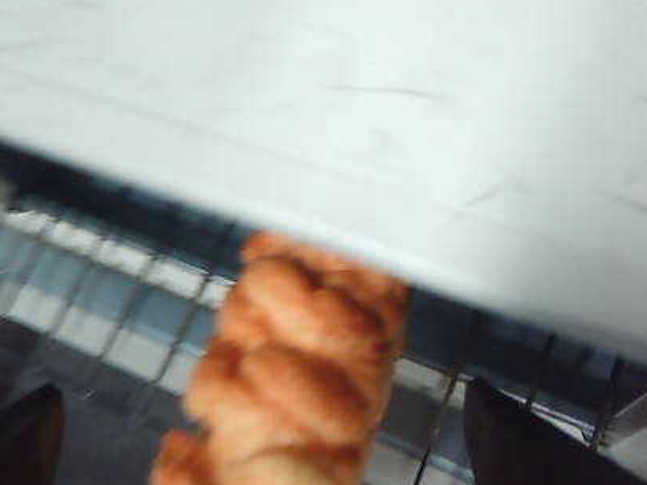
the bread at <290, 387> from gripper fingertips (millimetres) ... 65
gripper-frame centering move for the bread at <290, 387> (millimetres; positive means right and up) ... 6, -33
